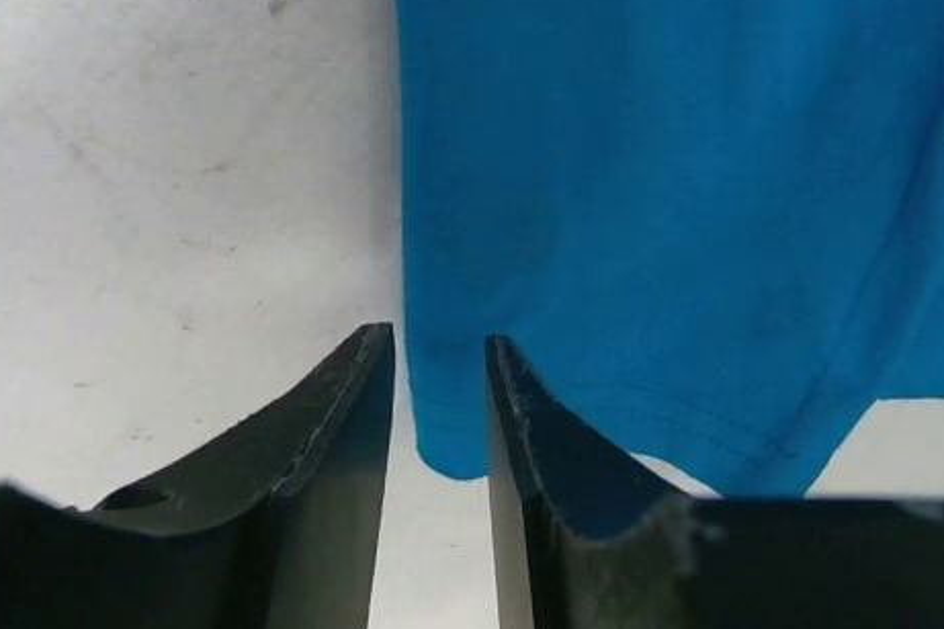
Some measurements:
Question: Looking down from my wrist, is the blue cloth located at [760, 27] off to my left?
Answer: no

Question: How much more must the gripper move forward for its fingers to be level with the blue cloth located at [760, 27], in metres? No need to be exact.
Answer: 0.04 metres

